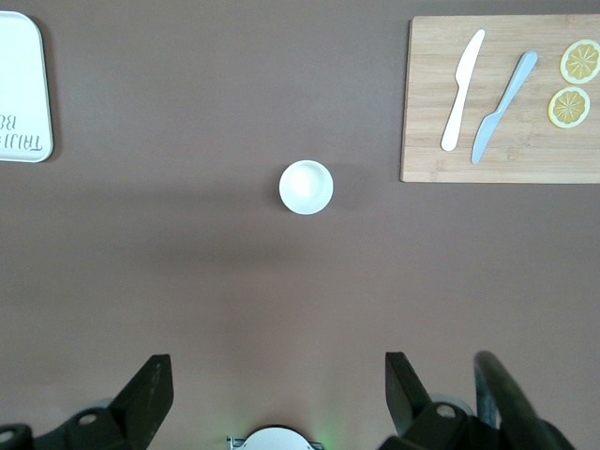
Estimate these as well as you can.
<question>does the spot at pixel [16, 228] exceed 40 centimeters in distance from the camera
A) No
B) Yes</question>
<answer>B</answer>
